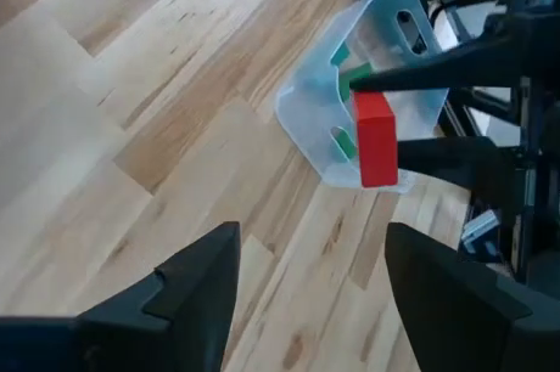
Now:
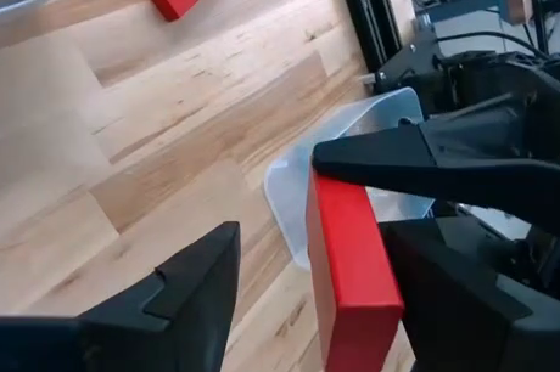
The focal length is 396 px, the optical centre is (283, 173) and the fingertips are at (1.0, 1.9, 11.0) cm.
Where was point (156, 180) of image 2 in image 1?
[172, 135]
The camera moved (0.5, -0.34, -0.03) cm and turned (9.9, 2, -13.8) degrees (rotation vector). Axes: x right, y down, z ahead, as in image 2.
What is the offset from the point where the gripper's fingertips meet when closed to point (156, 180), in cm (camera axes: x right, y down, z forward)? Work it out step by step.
In image 1: (172, 135)
Lens distortion: small
Without the rotation = (172, 135) rotated by (-9.9, -2, 13.8) degrees = (162, 176)
Shift in x = 162 - 156 = 6 px, too small to triangulate
Depth by eye ~ 29.1 cm
Right of the camera = (x - centre x) * depth / focal length = (156 - 283) * 29.1 / 396 = -9.3 cm
Down from the camera = (y - centre y) * depth / focal length = (180 - 173) * 29.1 / 396 = 0.5 cm
Offset = (right, down, depth) - fingertips = (-9.3, 0.5, 29.1) - (1.0, 1.9, 11.0) = (-10.3, -1.4, 18.1) cm
If I closed now, would that point be between the fingertips? no
